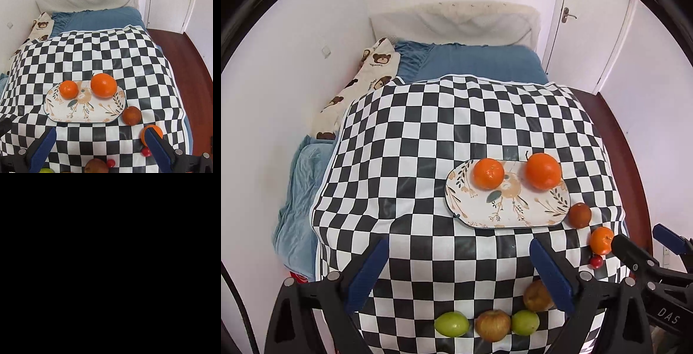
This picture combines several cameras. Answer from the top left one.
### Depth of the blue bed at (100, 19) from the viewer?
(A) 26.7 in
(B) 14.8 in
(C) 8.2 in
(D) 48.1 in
D

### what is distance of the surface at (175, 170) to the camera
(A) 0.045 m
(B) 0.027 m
A

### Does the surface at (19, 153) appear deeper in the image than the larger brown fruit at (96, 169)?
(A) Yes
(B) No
B

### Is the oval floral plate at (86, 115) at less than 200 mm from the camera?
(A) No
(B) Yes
A

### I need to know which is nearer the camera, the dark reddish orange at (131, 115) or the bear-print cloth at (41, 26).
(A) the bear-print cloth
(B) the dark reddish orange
B

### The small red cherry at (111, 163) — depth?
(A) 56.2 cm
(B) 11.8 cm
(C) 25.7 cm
C

